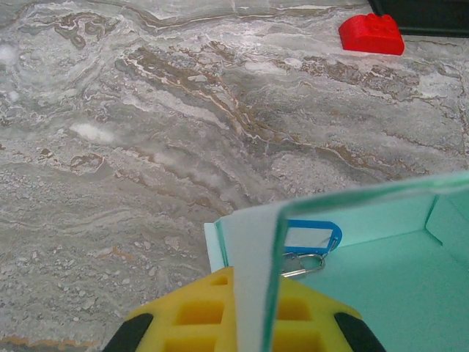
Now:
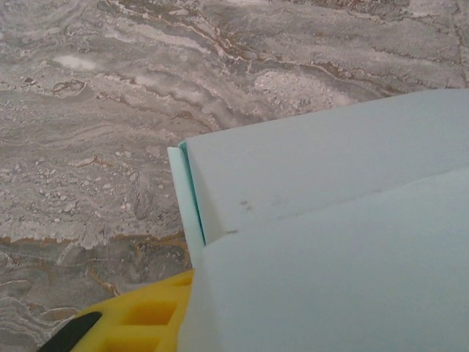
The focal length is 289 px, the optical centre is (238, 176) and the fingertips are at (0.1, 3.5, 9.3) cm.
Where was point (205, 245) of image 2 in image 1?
out of view
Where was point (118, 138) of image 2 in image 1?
[137, 225]
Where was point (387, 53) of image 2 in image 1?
[397, 139]
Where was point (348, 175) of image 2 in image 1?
out of view
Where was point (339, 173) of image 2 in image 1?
out of view
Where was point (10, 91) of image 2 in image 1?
[26, 164]
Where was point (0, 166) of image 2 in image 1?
[17, 254]
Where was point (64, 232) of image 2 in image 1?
[83, 333]
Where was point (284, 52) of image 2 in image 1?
[301, 132]
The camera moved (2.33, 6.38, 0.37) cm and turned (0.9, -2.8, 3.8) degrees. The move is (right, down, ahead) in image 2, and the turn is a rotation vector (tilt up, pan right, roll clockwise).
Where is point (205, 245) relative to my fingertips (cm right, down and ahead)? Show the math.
Match in image 1: out of view, so can't triangulate
Estimated depth ~ 11.4 cm
Right of the camera = (x - centre x) * depth / focal length = (205 - 238) * 11.4 / 289 = -1.3 cm
Down from the camera = (y - centre y) * depth / focal length = (245 - 176) * 11.4 / 289 = 2.7 cm
Offset = (right, down, depth) - fingertips = (-1.3, 2.7, 11.4) - (0.1, 3.5, 9.3) = (-1.4, -0.8, 2.1) cm
Between the fingers? no
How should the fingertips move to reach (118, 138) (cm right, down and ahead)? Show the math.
Match in image 1: (137, 225)
Lens distortion: small
With the camera's turn undone = (137, 225) rotated by (-0.9, 2.8, -3.8) degrees = (156, 235)
Shift in y = 235 - 138 = 97 px
Pixels from centre = 235 - 176 = 59 px
Depth = (focal length * move down - pixels from centre * move ahead) / shift = (289 * 6.38 - 59 * 0.37) / 97 = (1843.82 - 21.83) / 97 = 1821.99 / 97 = 18.8 cm
Right of the camera = (x - centre x) * depth / focal length = (118 - 238) * 18.8 / 289 = -7.8 cm
Down from the camera = (y - centre y) * depth / focal length = (138 - 176) * 18.8 / 289 = -2.5 cm
Offset = (right, down, depth) - fingertips = (-7.8, -2.5, 18.8) - (0.1, 3.5, 9.3) = (-7.9, -6.0, 9.5) cm
Between the fingers? no
